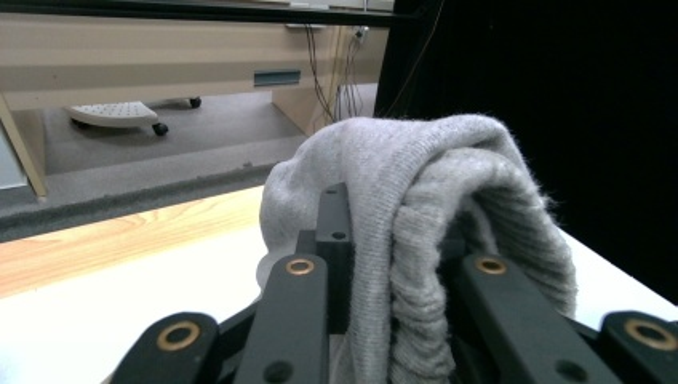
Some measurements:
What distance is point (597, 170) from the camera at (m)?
1.004 meters

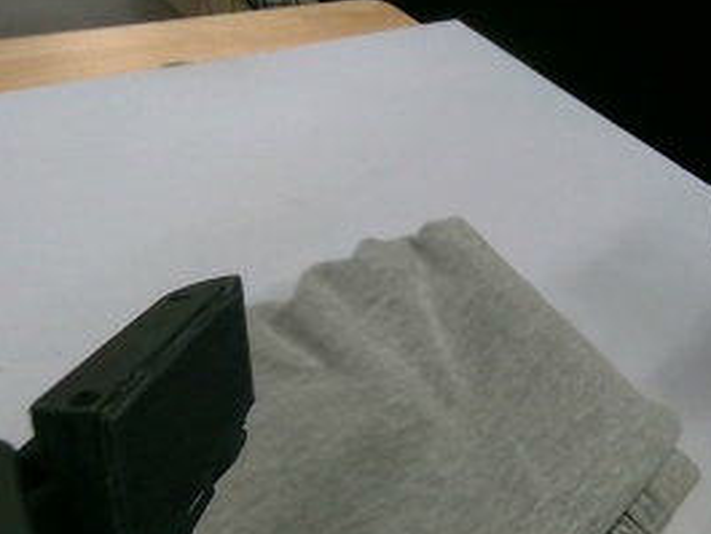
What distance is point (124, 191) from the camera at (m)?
0.300 meters

